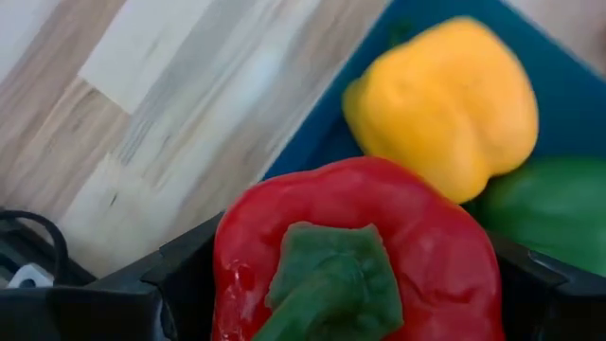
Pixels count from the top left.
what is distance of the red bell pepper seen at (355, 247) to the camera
7.0 centimetres

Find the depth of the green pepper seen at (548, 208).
13.3 centimetres

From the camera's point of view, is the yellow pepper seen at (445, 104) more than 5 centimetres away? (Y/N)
Y

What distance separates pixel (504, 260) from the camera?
7.0 centimetres

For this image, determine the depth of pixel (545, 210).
13.3 centimetres

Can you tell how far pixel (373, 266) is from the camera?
6.9 centimetres

